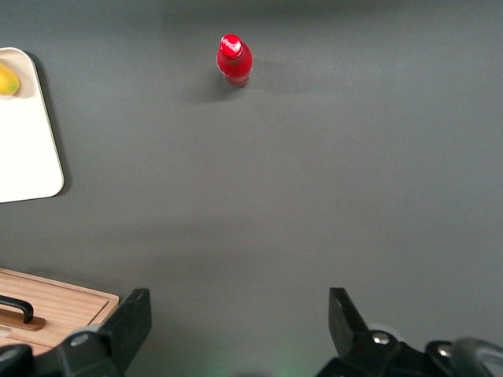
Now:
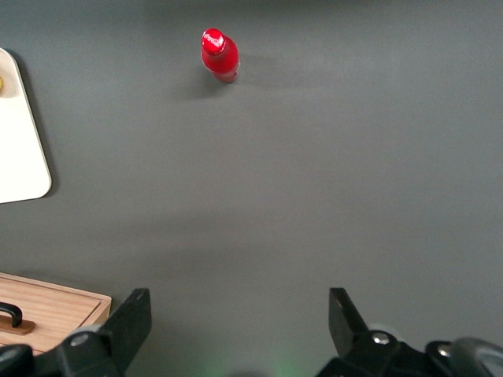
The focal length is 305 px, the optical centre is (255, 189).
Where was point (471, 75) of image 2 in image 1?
[475, 83]
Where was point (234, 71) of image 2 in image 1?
[247, 75]
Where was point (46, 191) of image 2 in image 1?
[58, 190]
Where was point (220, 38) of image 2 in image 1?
[238, 43]
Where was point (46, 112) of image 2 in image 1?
[61, 113]
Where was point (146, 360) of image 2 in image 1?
[151, 359]
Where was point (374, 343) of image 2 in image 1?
on the gripper
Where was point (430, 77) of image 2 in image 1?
[436, 85]
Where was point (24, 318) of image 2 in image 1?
[35, 314]
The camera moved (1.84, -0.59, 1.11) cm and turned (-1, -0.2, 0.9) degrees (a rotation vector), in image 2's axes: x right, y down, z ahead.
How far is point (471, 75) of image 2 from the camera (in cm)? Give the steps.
In image 1: (475, 83)
Lens distortion: small
Without the rotation = (475, 83) rotated by (1, 0.2, -0.9) degrees = (476, 73)
Disparity in x = 476 - 471 = 5 px, too small to triangulate
Depth by eye: about 54.1 cm
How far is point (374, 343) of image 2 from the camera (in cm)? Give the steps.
In image 1: it moves with the camera, so can't triangulate
Depth by eye: about 9.1 cm
